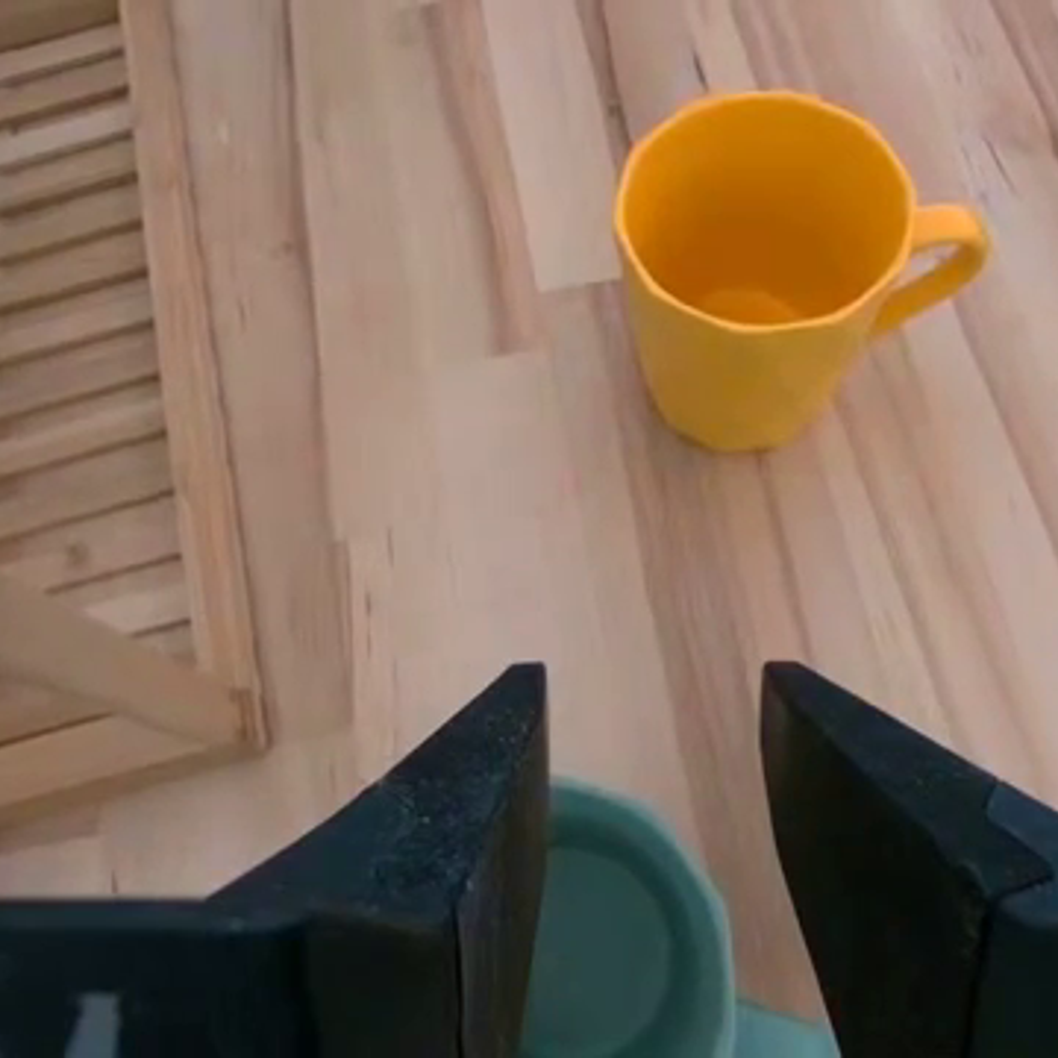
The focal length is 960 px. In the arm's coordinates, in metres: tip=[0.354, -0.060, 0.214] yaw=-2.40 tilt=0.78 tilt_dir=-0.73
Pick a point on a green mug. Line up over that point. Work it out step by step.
Green mug: at (630, 971)
Spot straight below the gripper: (666, 829)
Gap right in the image ≈ -0.012 m
Gap up in the image ≈ -0.032 m
Image right, in the arm's axes = (cos(yaw), sin(yaw)) = (cos(-2.40), sin(-2.40)) = (-0.737, -0.675)
Image up, in the arm's axes = (-sin(yaw), cos(yaw)) = (0.675, -0.737)
Move = gap right × image right + gap up × image up = -0.012 × (-0.737, -0.675) + (-0.032) × (0.675, -0.737) = (-0.013, 0.032) m
New position = tip + move = (0.354, -0.060) + (-0.013, 0.032) = (0.341, -0.028) m
Distance to move = √((-0.013)² + 0.032²) = 0.035 m
Already lined up (within 0.02 m)? 0.035 ≥ 0.02, so no
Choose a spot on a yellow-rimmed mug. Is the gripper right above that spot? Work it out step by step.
Yellow-rimmed mug: at (774, 224)
Spot straight below the gripper: (666, 829)
Gap right in the image ≈ 0.045 m
Gap up in the image ≈ 0.212 m
Image right, in the arm's axes = (cos(yaw), sin(yaw)) = (cos(-2.40), sin(-2.40)) = (-0.737, -0.675)
Image up, in the arm's axes = (-sin(yaw), cos(yaw)) = (0.675, -0.737)
Move = gap right × image right + gap up × image up = 0.045 × (-0.737, -0.675) + 0.212 × (0.675, -0.737) = (0.110, -0.187) m
New position = tip + move = (0.354, -0.060) + (0.110, -0.187) = (0.464, -0.247) m
Distance to move = √(0.110² + (-0.187)²) = 0.217 m
Lined up (within 0.02 m)? 0.217 ≥ 0.02, so no
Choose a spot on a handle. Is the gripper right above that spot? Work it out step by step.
Handle: at (950, 224)
Spot straight below the gripper: (666, 829)
Gap right in the image ≈ 0.093 m
Gap up in the image ≈ 0.180 m
Image right, in the arm's axes = (cos(yaw), sin(yaw)) = (cos(-2.40), sin(-2.40)) = (-0.737, -0.675)
Image up, in the arm's axes = (-sin(yaw), cos(yaw)) = (0.675, -0.737)
Move = gap right × image right + gap up × image up = 0.093 × (-0.737, -0.675) + 0.180 × (0.675, -0.737) = (0.053, -0.195) m
New position = tip + move = (0.354, -0.060) + (0.053, -0.195) = (0.407, -0.255) m
Distance to move = √(0.053² + (-0.195)²) = 0.202 m
Lined up (within 0.02 m)? 0.202 ≥ 0.02, so no
